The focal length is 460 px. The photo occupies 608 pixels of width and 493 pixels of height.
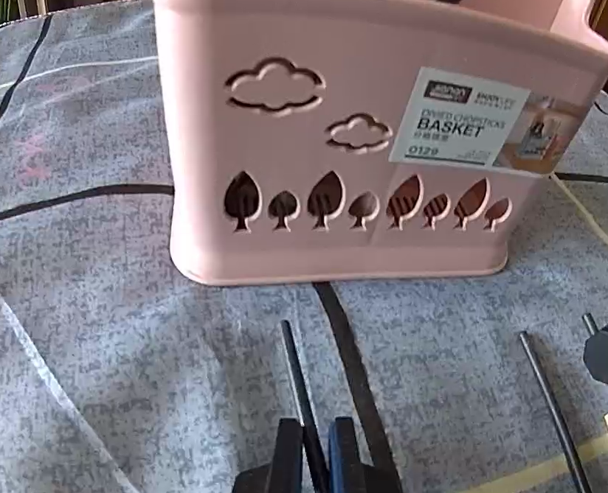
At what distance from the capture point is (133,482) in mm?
112

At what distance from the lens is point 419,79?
0.118 metres

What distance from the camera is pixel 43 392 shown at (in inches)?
4.93

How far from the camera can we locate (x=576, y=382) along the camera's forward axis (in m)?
0.153

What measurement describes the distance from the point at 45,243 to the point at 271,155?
0.105 meters

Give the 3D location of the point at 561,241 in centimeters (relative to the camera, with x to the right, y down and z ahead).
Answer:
(13.2, -0.7, 20.8)

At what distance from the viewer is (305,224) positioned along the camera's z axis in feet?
0.523

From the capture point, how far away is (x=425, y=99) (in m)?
0.123

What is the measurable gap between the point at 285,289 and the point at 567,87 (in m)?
0.123

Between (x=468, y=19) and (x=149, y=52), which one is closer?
(x=468, y=19)

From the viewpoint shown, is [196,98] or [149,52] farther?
[149,52]

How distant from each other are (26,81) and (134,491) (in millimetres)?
285

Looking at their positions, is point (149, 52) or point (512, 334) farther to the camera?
point (149, 52)

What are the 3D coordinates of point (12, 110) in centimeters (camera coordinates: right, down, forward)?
(-18.2, -9.3, 23.6)

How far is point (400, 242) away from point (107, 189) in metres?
0.129

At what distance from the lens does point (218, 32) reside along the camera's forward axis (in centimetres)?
10.1

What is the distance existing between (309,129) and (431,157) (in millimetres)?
41

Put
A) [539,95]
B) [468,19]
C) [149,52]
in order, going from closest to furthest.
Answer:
1. [468,19]
2. [539,95]
3. [149,52]

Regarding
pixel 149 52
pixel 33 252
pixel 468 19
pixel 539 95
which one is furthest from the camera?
pixel 149 52

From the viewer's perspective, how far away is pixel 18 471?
0.106 m

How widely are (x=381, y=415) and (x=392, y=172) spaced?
0.259 feet

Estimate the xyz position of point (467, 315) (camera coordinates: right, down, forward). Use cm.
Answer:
(6.4, 2.6, 16.8)

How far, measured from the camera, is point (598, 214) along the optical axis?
0.232 meters
